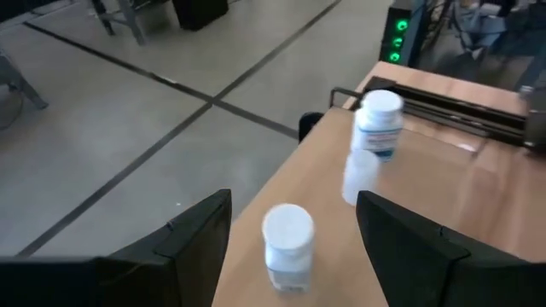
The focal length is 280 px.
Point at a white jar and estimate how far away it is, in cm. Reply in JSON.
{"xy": [378, 124], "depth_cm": 30.6}
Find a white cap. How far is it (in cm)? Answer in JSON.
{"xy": [287, 226], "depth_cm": 21.2}
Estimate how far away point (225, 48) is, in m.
2.75
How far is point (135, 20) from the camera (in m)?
2.90
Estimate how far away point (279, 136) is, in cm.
183.7
